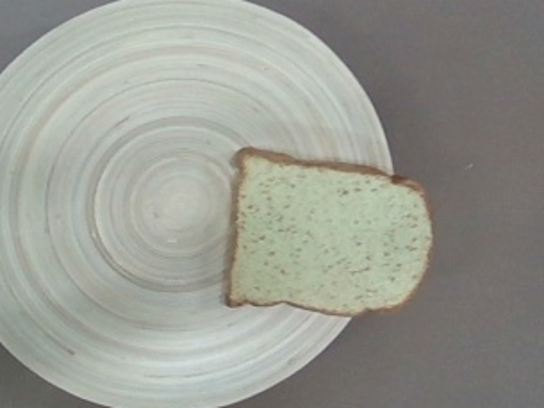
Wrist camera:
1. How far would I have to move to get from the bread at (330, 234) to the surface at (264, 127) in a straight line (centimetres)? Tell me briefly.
Estimated: 8.9 centimetres.
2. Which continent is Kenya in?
Africa
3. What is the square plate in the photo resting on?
The plate is actually round, and it rests on a plain grey-brown surface.
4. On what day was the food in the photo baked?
The photo can't show what day it was baked.
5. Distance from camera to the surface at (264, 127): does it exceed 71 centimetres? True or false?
false
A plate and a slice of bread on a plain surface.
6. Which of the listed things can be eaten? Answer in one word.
Bread
